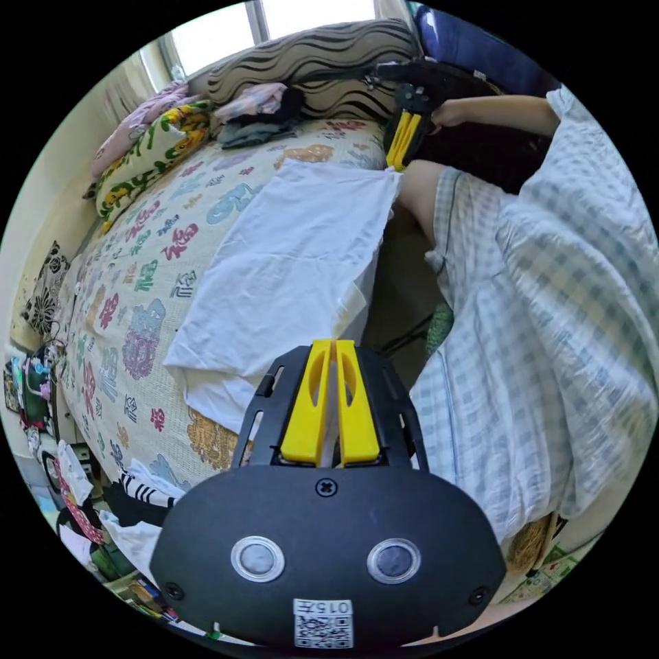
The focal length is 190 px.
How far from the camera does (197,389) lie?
273 millimetres

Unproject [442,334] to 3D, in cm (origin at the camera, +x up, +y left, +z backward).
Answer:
(0.1, -19.0, -30.1)

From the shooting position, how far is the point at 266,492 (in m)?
0.042

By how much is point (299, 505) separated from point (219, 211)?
1.888 feet

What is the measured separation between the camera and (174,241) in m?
0.374

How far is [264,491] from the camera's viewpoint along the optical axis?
0.139 feet

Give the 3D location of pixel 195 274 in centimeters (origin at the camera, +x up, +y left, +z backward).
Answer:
(13.0, 29.3, -34.0)

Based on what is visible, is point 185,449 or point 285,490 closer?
point 285,490

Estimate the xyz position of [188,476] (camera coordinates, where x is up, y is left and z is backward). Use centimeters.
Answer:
(-26.8, 27.5, -24.4)

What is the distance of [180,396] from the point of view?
283mm

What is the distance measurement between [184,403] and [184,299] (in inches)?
8.22

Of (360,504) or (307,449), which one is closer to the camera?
(360,504)

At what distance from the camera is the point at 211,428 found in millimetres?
268

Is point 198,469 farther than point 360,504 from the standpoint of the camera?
Yes

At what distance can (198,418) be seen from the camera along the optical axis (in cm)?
27.3

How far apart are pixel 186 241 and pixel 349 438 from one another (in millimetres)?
554

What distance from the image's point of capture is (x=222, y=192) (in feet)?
1.336

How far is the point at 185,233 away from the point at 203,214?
7.1cm

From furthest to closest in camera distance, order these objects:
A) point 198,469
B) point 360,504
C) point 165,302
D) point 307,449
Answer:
point 165,302
point 198,469
point 307,449
point 360,504

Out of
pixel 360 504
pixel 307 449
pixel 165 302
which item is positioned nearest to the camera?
pixel 360 504

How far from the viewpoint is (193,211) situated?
39.9cm

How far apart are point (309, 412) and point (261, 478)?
3.3cm

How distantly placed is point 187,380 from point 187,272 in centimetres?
23.8
